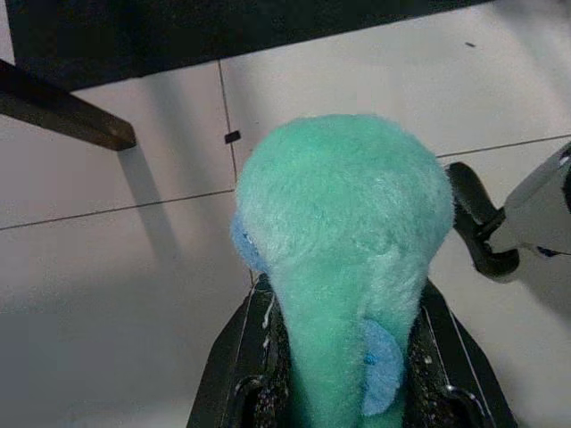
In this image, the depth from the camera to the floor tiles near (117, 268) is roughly 63.9 centimetres.
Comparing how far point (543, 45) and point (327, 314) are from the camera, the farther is point (543, 45).
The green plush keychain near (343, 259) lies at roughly 6.9 centimetres from the camera.
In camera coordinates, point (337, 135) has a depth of 8.3 centimetres.
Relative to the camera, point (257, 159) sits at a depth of 8.7 centimetres.
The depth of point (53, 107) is 45.0 centimetres.
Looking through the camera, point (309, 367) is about 7.1 centimetres away.
